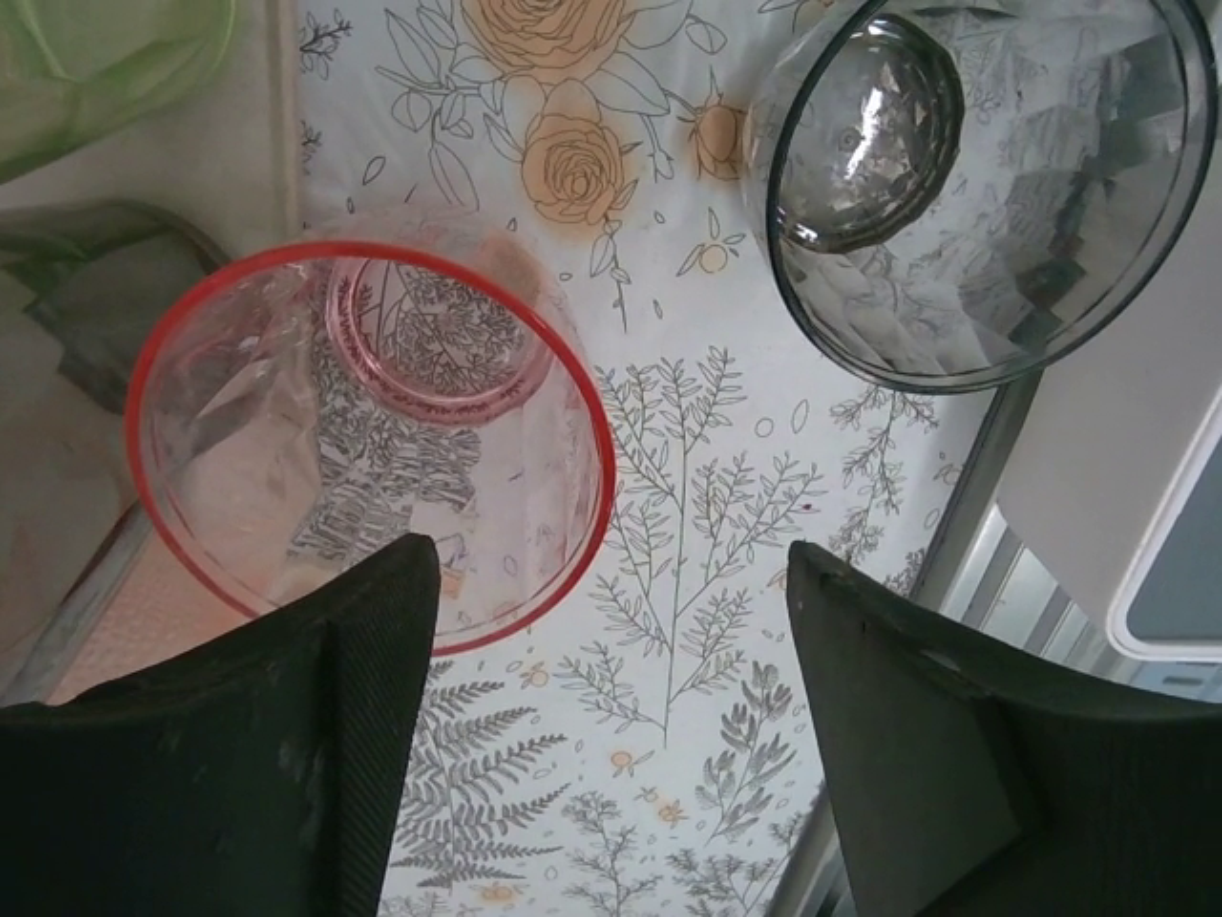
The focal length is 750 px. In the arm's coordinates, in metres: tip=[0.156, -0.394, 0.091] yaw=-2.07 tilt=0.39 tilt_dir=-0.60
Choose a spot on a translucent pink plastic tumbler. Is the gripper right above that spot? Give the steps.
Translucent pink plastic tumbler: at (358, 390)
Going straight down, the gripper lands at: (601, 393)
Gap right in the image ≈ -0.071 m
Gap up in the image ≈ 0.003 m
Image right, in the arm's axes = (cos(yaw), sin(yaw)) = (cos(-2.07), sin(-2.07)) = (-0.479, -0.878)
Image up, in the arm's axes = (-sin(yaw), cos(yaw)) = (0.878, -0.479)
Move = gap right × image right + gap up × image up = -0.071 × (-0.479, -0.878) + 0.003 × (0.878, -0.479) = (0.037, 0.061) m
Goal = tip + move = (0.156, -0.394) + (0.037, 0.061) = (0.193, -0.333) m
Length of the move = √(0.037² + 0.061²) = 0.071 m
Lined up (within 0.02 m)? 0.071 ≥ 0.02, so no
